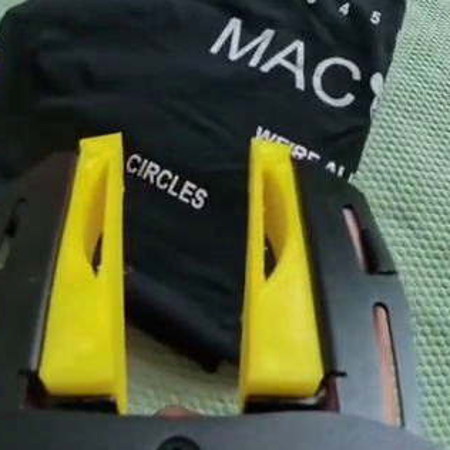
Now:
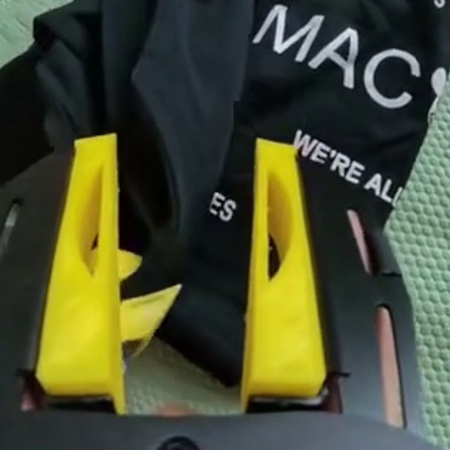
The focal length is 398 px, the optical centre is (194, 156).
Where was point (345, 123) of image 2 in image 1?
[298, 119]
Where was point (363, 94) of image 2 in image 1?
[312, 95]
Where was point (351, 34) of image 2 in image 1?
[298, 45]
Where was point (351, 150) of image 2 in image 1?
[307, 142]
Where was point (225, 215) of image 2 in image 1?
[197, 203]
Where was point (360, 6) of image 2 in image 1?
[307, 22]
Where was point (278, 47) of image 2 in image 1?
[233, 55]
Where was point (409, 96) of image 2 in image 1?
[352, 96]
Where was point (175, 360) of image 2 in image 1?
[153, 352]
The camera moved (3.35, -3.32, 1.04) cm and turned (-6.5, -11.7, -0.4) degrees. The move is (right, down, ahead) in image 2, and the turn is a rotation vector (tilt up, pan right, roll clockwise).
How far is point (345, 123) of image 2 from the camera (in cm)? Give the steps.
Match in image 1: (298, 119)
Lens distortion: too large to triangulate
Estimated depth ≈ 22.8 cm
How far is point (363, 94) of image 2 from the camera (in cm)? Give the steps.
Match in image 1: (312, 95)
Lens distortion: too large to triangulate
Estimated depth ≈ 23.0 cm
